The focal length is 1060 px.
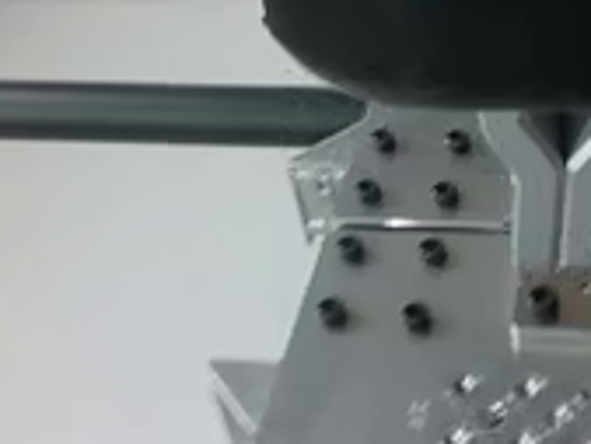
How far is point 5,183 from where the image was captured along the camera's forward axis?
1665 mm

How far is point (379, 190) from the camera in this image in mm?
403

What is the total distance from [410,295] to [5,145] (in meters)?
1.454

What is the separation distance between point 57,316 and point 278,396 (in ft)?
3.740

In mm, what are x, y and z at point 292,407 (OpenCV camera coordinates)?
(-1, 58, 343)

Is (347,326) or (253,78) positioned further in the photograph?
(253,78)

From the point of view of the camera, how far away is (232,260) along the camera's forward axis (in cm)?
145.7

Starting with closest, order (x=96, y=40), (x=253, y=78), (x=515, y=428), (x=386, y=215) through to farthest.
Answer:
(x=515, y=428), (x=386, y=215), (x=253, y=78), (x=96, y=40)

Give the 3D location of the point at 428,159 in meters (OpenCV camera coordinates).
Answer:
(0.052, -0.025, 0.416)

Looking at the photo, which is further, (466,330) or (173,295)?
(173,295)

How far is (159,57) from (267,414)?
150.0cm

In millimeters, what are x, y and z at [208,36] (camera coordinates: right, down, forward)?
(-144, -310, 1811)

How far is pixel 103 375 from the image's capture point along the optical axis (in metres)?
1.357

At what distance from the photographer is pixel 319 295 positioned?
375mm

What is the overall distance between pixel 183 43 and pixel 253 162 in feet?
1.052

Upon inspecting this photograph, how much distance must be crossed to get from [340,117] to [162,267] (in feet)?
3.275

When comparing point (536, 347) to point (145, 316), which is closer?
point (536, 347)

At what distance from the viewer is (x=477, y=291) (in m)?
0.361

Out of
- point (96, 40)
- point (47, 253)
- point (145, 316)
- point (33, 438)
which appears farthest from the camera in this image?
point (96, 40)

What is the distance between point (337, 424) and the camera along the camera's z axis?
1.096ft

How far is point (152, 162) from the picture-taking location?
1.637 m

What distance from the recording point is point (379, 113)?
1.449ft

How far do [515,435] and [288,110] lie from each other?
0.769 ft
